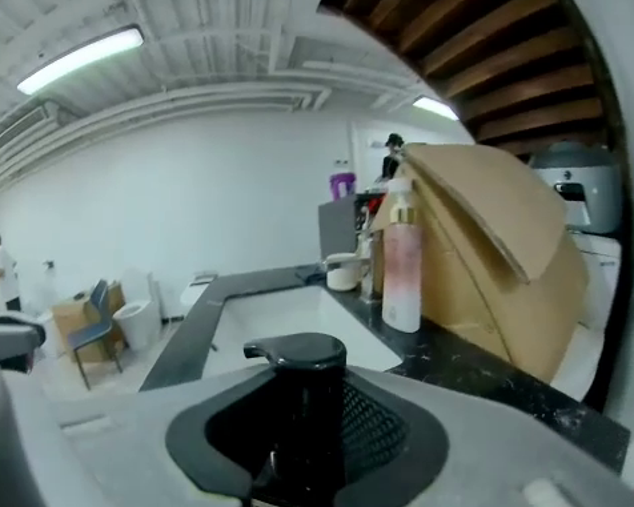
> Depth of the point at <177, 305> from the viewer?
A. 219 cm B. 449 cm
A
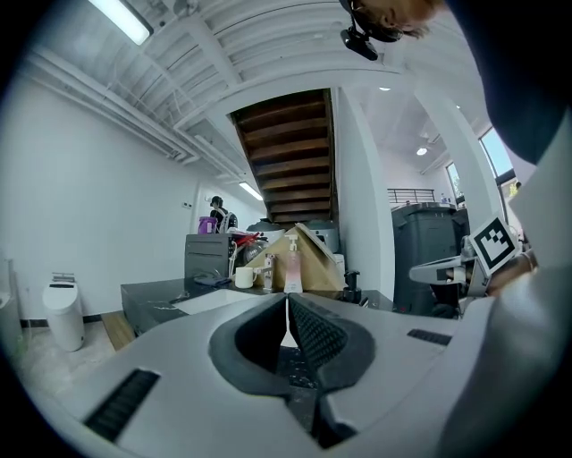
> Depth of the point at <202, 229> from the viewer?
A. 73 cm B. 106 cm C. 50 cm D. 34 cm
B
